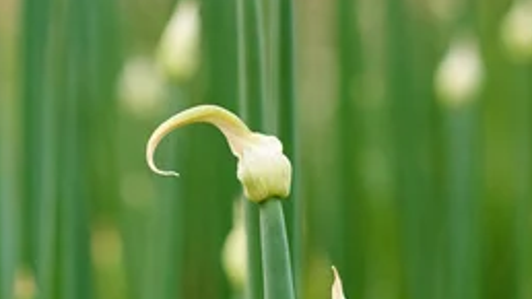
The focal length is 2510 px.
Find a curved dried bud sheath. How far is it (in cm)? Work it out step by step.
Pixel: (244, 149)
Edge pixels: (168, 120), (291, 178)
Apparent size = sqrt((291 - 168)^2 + (178 - 120)^2) = 136 px
Physical size: about 4.1 cm
Depth = focal length * physical size / apparent size = 2510 * 4.1 / 136 = 75.7 cm
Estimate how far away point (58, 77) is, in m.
1.111
